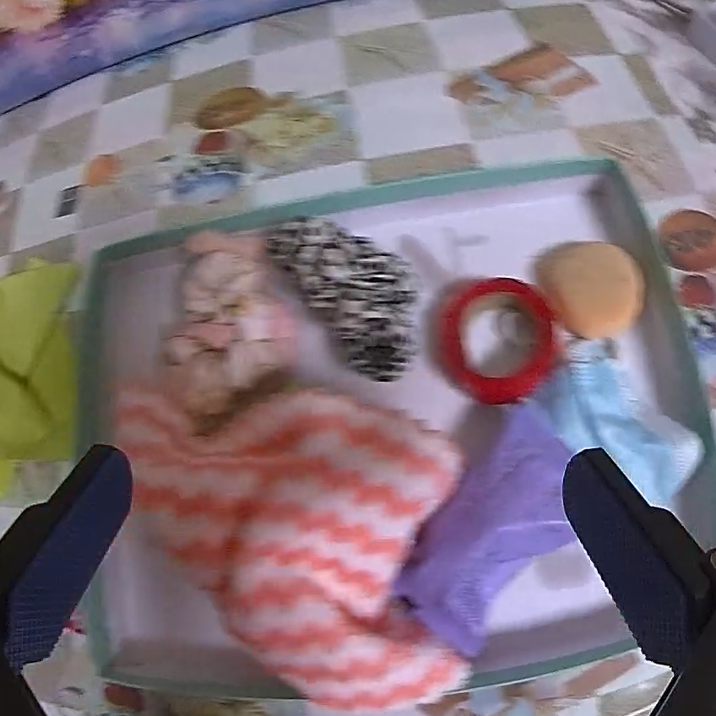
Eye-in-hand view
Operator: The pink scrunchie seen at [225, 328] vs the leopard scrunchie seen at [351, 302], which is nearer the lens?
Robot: leopard scrunchie
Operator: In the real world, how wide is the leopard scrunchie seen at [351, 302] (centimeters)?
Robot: 4.4
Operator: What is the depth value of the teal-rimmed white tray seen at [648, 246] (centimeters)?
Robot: 22.4
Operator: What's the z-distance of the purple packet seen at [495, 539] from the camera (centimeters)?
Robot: 17.5
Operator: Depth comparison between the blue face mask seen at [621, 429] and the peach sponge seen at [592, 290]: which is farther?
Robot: peach sponge
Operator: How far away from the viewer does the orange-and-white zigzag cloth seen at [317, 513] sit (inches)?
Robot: 6.5
